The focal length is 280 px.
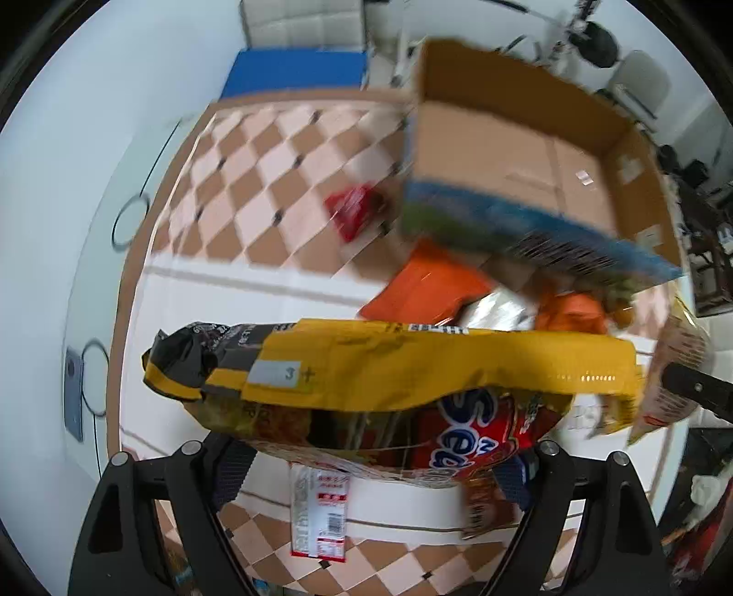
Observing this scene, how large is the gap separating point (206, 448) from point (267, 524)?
0.247 m

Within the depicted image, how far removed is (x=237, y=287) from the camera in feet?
0.866

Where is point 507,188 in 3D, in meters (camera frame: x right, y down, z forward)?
(0.147, -0.133, 0.255)

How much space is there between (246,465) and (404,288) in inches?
7.16

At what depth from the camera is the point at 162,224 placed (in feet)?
0.932

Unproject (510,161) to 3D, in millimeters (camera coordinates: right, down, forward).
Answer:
(159, -173, 259)

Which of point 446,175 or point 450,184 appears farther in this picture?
point 446,175

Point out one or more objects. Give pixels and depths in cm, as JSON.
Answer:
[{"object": "red pack", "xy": [352, 211], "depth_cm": 26.5}]

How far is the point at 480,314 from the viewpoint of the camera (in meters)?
0.231

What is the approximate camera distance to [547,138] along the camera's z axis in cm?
26.3

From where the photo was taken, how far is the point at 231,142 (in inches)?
11.59

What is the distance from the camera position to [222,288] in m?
0.265

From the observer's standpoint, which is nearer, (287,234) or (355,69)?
(287,234)

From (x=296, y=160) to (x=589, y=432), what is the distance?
455 mm

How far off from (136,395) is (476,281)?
408 mm

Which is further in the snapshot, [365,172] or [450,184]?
[365,172]

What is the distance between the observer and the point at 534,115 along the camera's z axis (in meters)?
0.266

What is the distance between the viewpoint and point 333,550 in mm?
215
